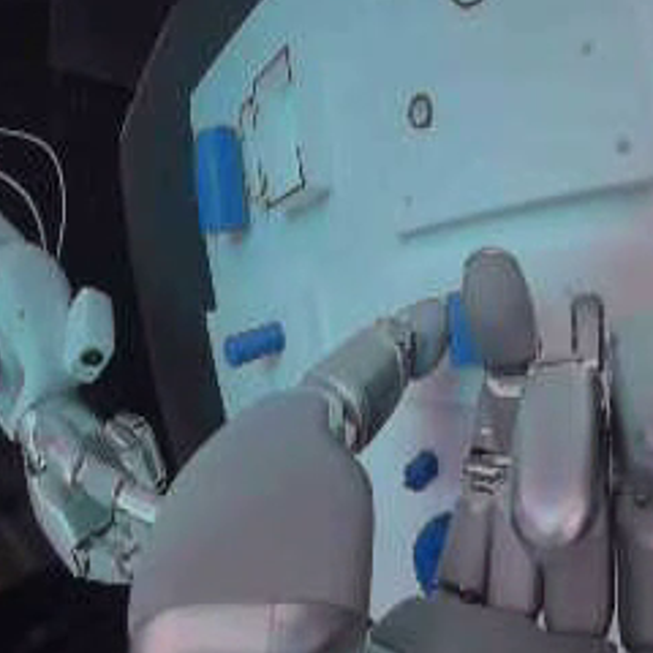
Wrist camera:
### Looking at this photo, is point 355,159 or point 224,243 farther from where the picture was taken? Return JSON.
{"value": "point 224,243"}

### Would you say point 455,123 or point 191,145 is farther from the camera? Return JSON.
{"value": "point 191,145"}

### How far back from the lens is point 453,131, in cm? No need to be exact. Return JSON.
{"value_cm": 14}

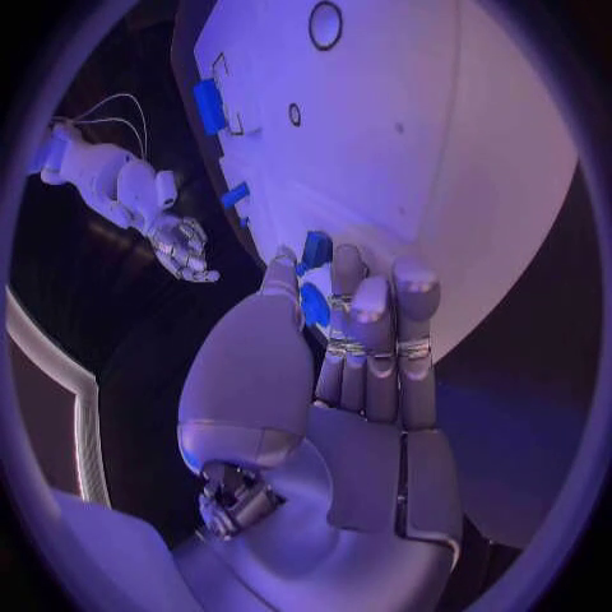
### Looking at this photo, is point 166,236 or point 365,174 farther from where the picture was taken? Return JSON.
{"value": "point 166,236"}

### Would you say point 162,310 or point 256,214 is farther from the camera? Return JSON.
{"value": "point 162,310"}

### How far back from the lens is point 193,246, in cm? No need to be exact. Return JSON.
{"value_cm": 25}

